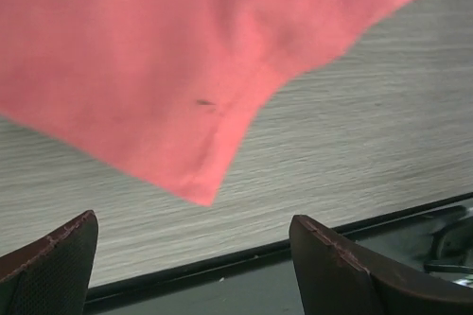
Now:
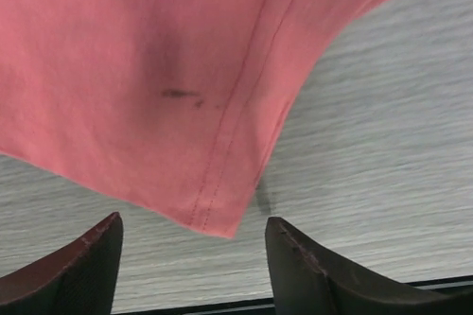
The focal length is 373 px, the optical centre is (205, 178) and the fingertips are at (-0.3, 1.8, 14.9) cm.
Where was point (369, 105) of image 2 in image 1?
[288, 122]
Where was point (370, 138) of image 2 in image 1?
[287, 141]
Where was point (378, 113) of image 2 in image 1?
[292, 127]
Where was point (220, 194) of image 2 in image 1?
[209, 174]
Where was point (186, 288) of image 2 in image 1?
[167, 253]
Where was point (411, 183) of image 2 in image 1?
[305, 169]
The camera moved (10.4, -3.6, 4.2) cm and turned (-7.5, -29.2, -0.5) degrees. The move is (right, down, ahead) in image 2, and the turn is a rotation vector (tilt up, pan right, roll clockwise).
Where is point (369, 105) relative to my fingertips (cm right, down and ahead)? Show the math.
Match in image 1: (288, 122)
Lens distortion: small
Without the rotation = (288, 122) rotated by (7.5, 29.2, 0.5) degrees = (548, 45)
Disparity in x = 548 - 369 = 179 px
Pixels from centre = 548 - 205 = 343 px
Depth = (focal length * move right - pixels from centre * move ahead) / disparity = (373 * 10.4 - 343 * 4.2) / 179 = (3879.2 - 1440.6) / 179 = 2438.6 / 179 = 13.6 cm
Right of the camera = (x - centre x) * depth / focal length = (369 - 205) * 13.6 / 373 = 6.0 cm
Down from the camera = (y - centre y) * depth / focal length = (105 - 178) * 13.6 / 373 = -2.7 cm
From the fingertips = (right, down, depth) - fingertips = (6.0, -2.7, 13.6) - (-0.3, 1.8, 14.9) = (6.3, -4.5, -1.3) cm
Between the fingers? no
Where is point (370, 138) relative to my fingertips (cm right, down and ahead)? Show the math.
Match in image 1: (287, 141)
Lens distortion: small
Without the rotation = (287, 141) rotated by (7.5, 29.2, 0.5) degrees = (544, 72)
Disparity in x = 544 - 370 = 174 px
Pixels from centre = 544 - 205 = 339 px
Depth = (focal length * move right - pixels from centre * move ahead) / disparity = (373 * 10.4 - 339 * 4.2) / 174 = (3879.2 - 1423.8) / 174 = 2455.4 / 174 = 14.1 cm
Right of the camera = (x - centre x) * depth / focal length = (370 - 205) * 14.1 / 373 = 6.2 cm
Down from the camera = (y - centre y) * depth / focal length = (138 - 178) * 14.1 / 373 = -1.5 cm
From the fingertips = (right, down, depth) - fingertips = (6.2, -1.5, 14.1) - (-0.3, 1.8, 14.9) = (6.5, -3.3, -0.8) cm
Between the fingers? no
